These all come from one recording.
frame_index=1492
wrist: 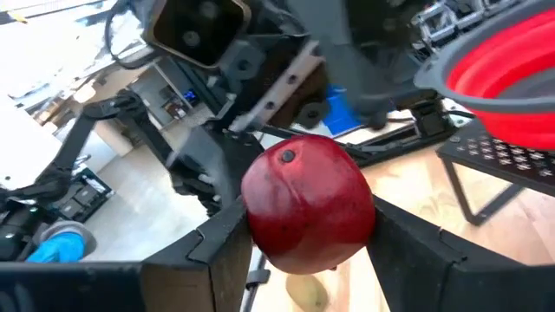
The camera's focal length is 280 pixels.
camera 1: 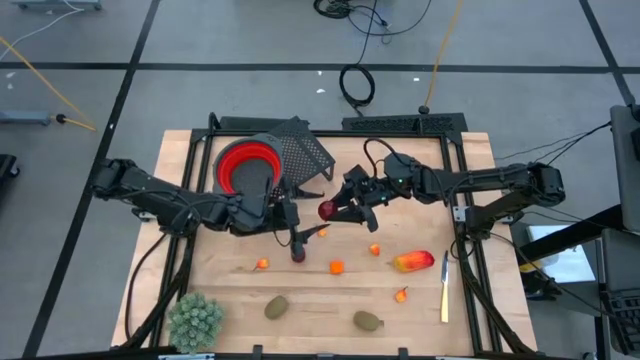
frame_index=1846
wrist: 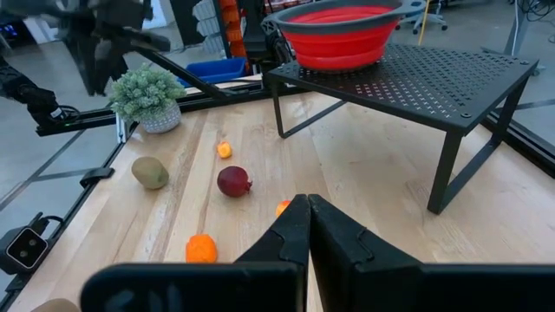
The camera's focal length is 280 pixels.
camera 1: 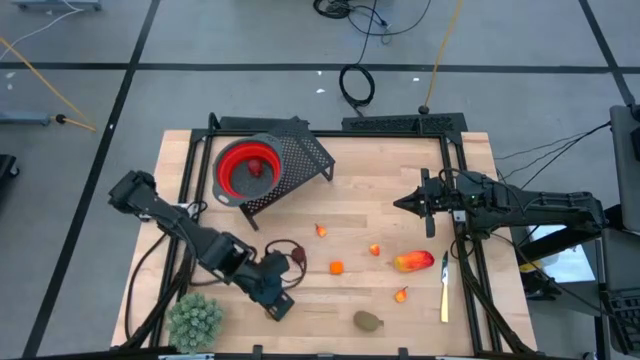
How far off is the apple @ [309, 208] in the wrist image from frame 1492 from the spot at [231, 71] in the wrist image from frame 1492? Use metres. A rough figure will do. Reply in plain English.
Somewhere around 0.11 m.

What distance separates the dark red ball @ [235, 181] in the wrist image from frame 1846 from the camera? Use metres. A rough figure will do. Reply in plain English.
The camera is 0.42 m from the dark red ball @ [235, 181] in the wrist image from frame 1846.

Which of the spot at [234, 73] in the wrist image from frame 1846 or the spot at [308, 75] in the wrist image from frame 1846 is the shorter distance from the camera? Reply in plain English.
Looks like the spot at [308, 75] in the wrist image from frame 1846.

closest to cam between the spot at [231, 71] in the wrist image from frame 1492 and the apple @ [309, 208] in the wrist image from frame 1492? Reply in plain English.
I'd say the apple @ [309, 208] in the wrist image from frame 1492.

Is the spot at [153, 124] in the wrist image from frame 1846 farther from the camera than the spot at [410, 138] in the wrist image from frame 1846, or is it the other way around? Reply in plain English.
The spot at [153, 124] in the wrist image from frame 1846 is further away.

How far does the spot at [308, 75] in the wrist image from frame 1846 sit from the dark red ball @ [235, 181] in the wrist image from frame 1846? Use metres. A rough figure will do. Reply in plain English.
Approximately 0.20 m.

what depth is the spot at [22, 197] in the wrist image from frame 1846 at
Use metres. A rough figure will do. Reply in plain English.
2.05 m, roughly.

